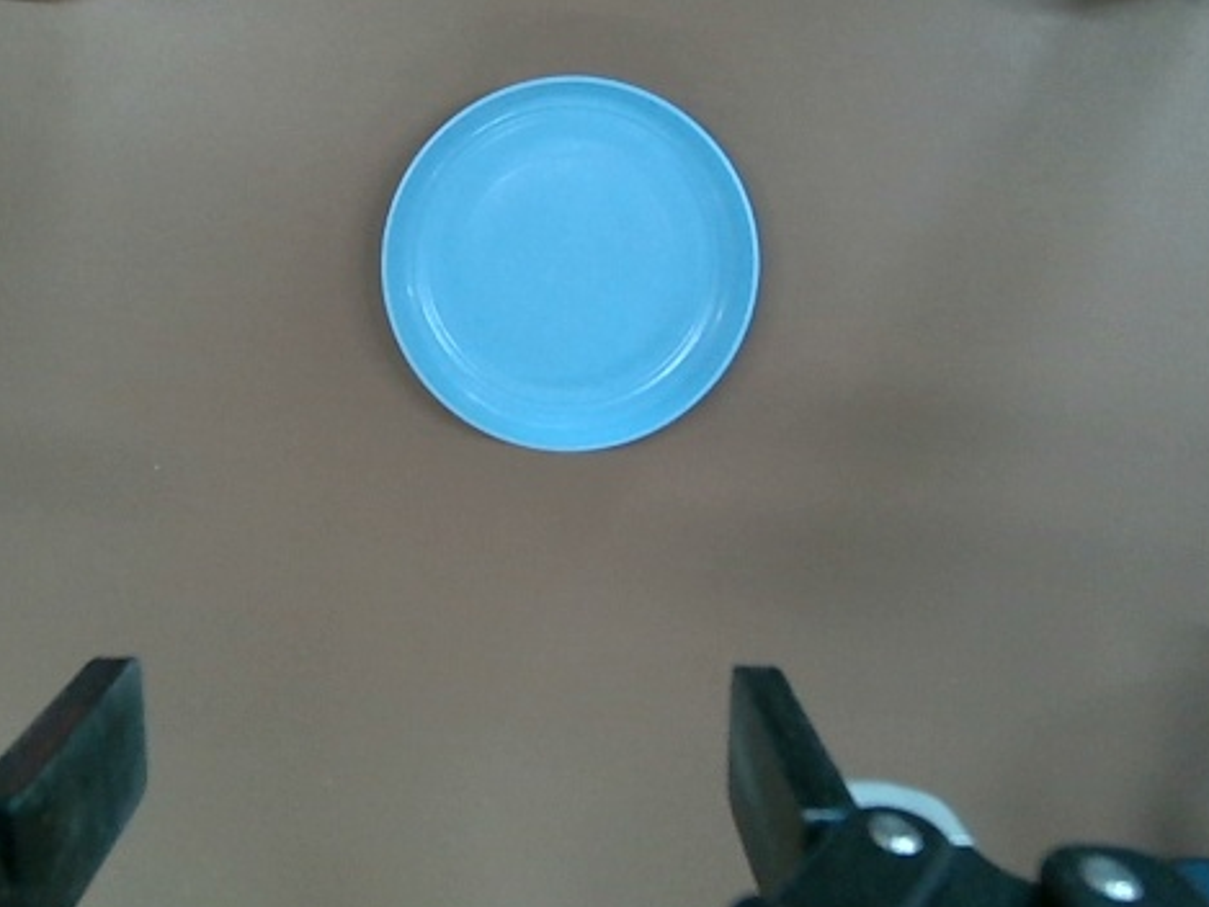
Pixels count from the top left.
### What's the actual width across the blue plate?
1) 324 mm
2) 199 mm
2

